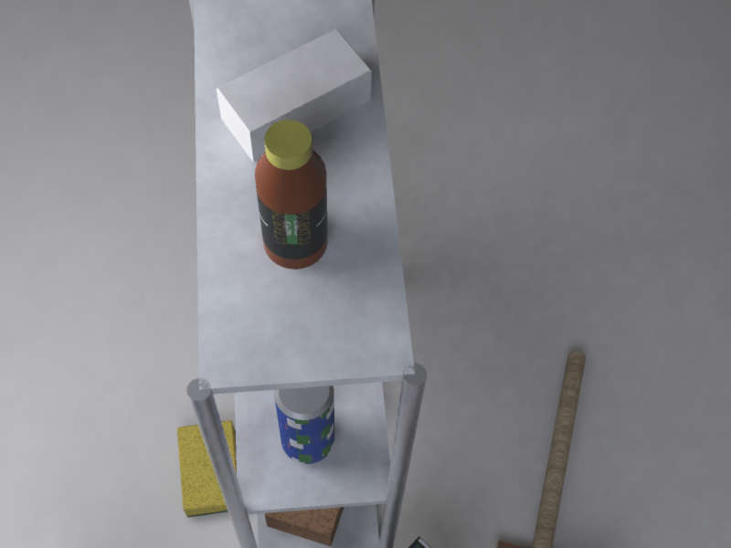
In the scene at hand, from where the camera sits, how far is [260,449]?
3.432 ft

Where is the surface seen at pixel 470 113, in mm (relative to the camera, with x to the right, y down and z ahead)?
(163, -250, 1650)

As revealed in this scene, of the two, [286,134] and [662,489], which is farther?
[662,489]

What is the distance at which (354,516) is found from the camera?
1340 mm

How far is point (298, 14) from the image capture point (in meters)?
0.89

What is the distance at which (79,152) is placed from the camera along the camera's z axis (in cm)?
159.9

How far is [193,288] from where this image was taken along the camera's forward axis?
149.7cm

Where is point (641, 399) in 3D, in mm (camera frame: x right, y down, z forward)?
(375, 170, 1434)

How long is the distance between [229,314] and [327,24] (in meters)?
0.28

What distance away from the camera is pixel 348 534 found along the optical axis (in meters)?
1.33

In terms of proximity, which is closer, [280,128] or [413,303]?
[280,128]

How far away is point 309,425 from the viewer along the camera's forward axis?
0.94 m

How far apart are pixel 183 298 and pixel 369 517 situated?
408 millimetres

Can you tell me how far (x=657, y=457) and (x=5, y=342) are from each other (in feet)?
2.94

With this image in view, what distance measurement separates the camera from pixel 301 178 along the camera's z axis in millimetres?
688

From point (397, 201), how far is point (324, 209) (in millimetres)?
843

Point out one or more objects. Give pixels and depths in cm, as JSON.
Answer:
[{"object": "box", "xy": [295, 90], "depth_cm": 80.6}, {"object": "bottle", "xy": [291, 196], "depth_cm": 69.4}]
